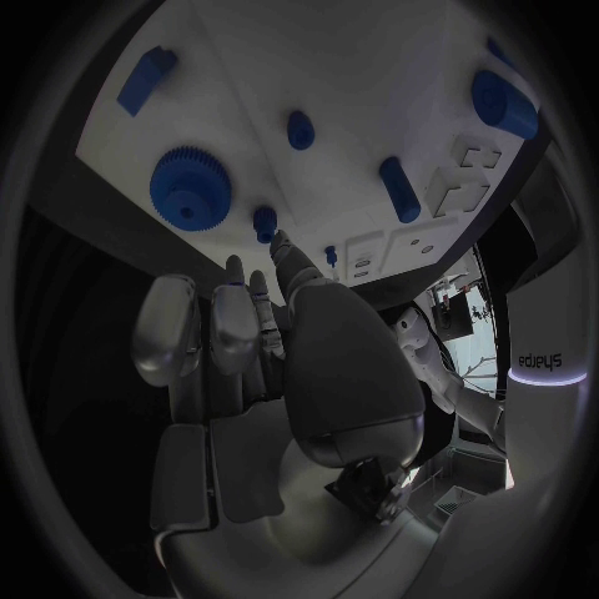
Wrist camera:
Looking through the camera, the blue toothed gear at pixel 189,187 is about 8.4 cm away.
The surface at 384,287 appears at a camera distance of 40.7 cm.
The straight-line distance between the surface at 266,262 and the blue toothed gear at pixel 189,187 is 13.6 cm.
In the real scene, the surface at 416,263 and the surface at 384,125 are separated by 28.4 cm, point to point.
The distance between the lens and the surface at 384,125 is 7.0 cm.
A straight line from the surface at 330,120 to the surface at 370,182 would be 5.5 cm long.
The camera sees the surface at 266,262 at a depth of 21.5 cm.
